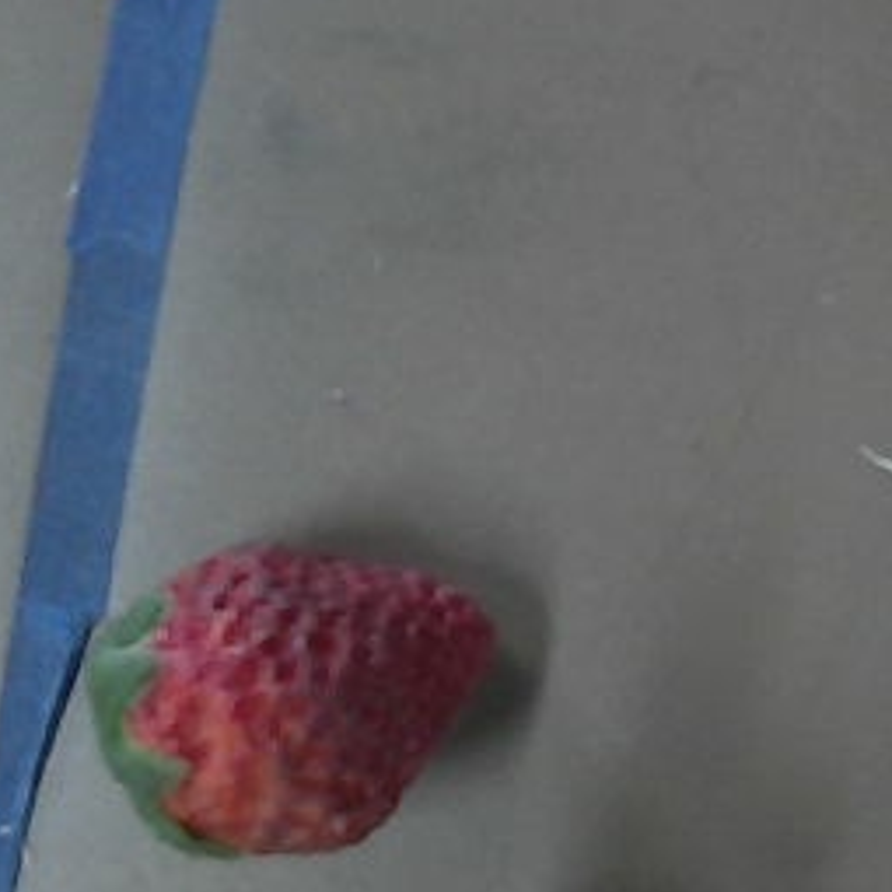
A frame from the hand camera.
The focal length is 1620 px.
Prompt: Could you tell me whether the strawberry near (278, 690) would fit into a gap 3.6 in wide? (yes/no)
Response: yes

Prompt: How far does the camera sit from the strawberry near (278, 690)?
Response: 5.9 in or so.

